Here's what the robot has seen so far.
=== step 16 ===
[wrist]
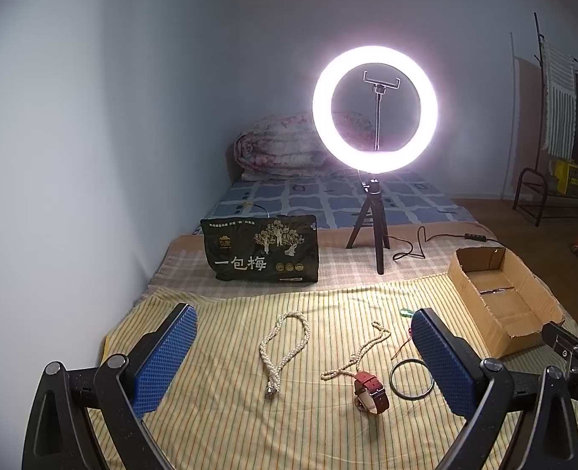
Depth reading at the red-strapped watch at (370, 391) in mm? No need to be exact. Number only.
255
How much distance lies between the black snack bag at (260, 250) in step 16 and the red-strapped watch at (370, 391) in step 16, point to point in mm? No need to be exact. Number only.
343
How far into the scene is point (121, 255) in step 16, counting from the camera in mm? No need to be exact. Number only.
470
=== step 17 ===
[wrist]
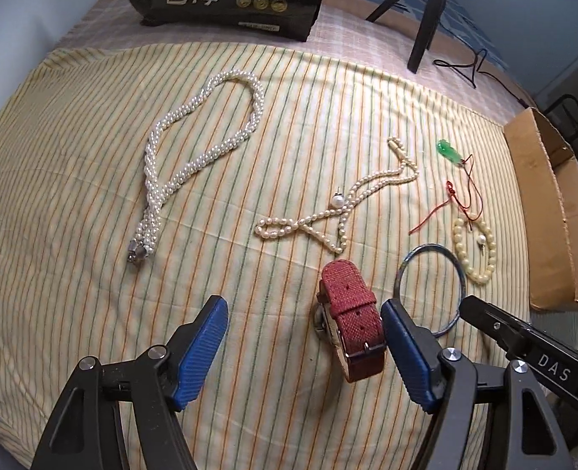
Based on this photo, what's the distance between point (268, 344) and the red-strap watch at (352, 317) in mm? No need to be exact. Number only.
62
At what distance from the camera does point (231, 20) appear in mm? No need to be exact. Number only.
211
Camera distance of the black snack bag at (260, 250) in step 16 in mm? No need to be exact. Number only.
522
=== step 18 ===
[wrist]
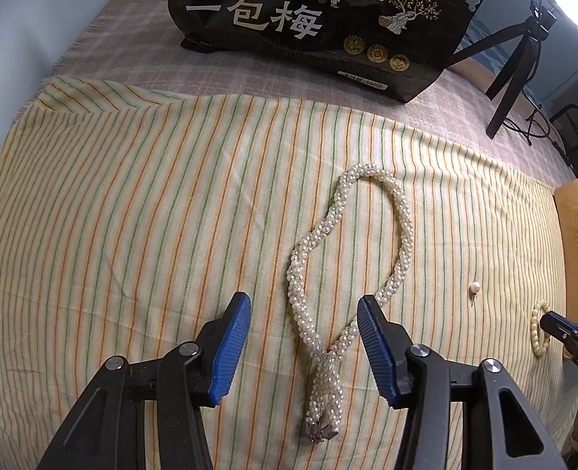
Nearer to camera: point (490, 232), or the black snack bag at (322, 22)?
black snack bag at (322, 22)
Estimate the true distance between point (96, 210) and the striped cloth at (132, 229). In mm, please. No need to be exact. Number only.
31
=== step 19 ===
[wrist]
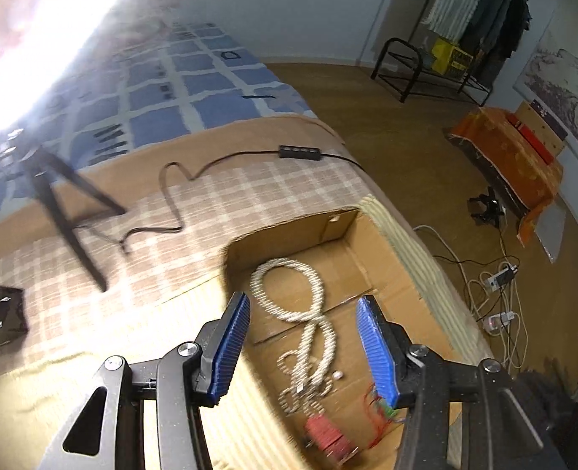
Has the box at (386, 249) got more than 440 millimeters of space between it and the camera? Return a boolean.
false
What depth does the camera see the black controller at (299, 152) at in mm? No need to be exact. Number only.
402
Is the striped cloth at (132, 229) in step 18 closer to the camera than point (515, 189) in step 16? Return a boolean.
true
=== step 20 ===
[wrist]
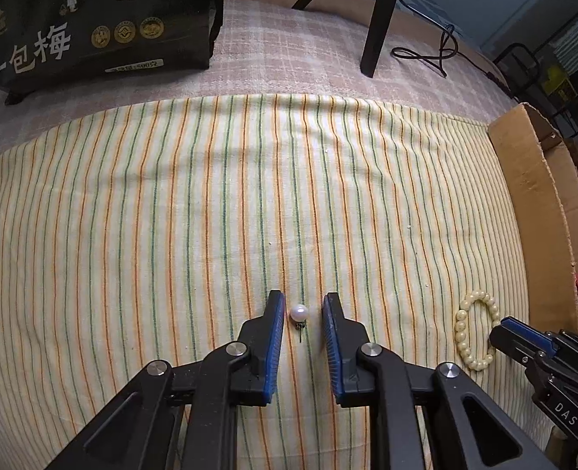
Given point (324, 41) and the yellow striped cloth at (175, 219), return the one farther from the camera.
point (324, 41)
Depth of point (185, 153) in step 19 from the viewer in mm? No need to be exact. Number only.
372
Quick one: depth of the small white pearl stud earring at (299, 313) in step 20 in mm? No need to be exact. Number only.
122
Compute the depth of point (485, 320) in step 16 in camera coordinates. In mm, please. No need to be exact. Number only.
323
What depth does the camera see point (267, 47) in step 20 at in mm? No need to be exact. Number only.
175
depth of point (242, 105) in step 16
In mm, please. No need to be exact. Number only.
1511
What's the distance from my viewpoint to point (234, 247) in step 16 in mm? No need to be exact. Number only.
527
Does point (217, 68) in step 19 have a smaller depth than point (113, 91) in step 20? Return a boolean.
false
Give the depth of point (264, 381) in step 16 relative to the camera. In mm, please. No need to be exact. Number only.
333
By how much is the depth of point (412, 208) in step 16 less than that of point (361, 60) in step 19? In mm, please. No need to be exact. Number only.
754
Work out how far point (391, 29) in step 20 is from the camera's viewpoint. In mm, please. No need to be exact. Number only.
241
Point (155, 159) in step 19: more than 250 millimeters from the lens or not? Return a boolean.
true
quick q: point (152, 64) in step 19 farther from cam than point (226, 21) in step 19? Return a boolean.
false
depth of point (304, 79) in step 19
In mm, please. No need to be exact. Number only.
1332
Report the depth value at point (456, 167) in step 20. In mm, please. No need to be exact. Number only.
181
